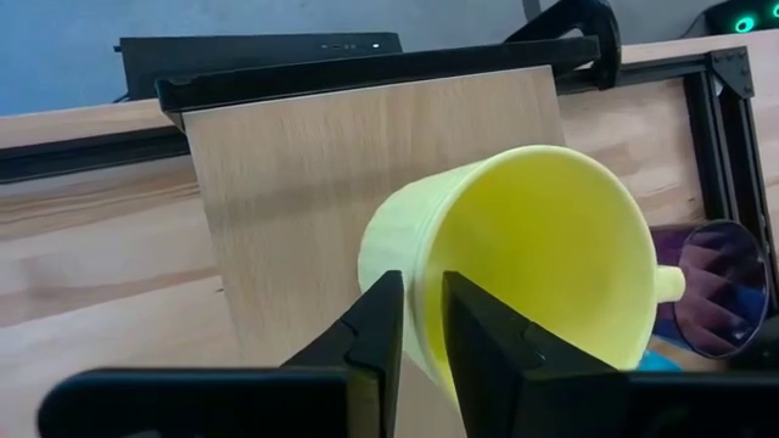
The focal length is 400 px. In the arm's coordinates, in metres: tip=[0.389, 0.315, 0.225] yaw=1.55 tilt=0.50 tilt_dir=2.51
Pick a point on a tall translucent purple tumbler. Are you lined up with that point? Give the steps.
Tall translucent purple tumbler: pixel (712, 321)
Where the gripper would land: (359, 270)
Error right in the picture ≈ 0.250 m
Error up in the picture ≈ -0.042 m
Picture right, in the arm's axes = (cos(yaw), sin(yaw)) = (cos(1.55), sin(1.55)) = (0.021, 1.000)
Picture up, in the arm's axes = (-sin(yaw), cos(yaw)) = (-1.000, 0.021)
Move = error right · picture right + error up · picture up = 0.250 · (0.021, 1.000) + (-0.042) · (-1.000, 0.021) = (0.047, 0.249) m
Goal = tip + move = (0.389, 0.315) + (0.047, 0.249) = (0.436, 0.564) m
Distance to move = √(0.047² + 0.249²) = 0.253 m
Lined up (within 0.02 m)? 0.253 ≥ 0.02, so no
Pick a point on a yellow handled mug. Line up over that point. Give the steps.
Yellow handled mug: pixel (523, 219)
Where the gripper would land: (359, 270)
Error right in the picture ≈ 0.054 m
Error up in the picture ≈ 0.022 m
Picture right, in the arm's axes = (cos(yaw), sin(yaw)) = (cos(1.55), sin(1.55)) = (0.021, 1.000)
Picture up, in the arm's axes = (-sin(yaw), cos(yaw)) = (-1.000, 0.021)
Move = error right · picture right + error up · picture up = 0.054 · (0.021, 1.000) + 0.022 · (-1.000, 0.021) = (-0.021, 0.054) m
Goal = tip + move = (0.389, 0.315) + (-0.021, 0.054) = (0.368, 0.369) m
Distance to move = √((-0.021)² + 0.054²) = 0.058 m
Lined up before moving (within 0.02 m)? 0.058 ≥ 0.02, so no
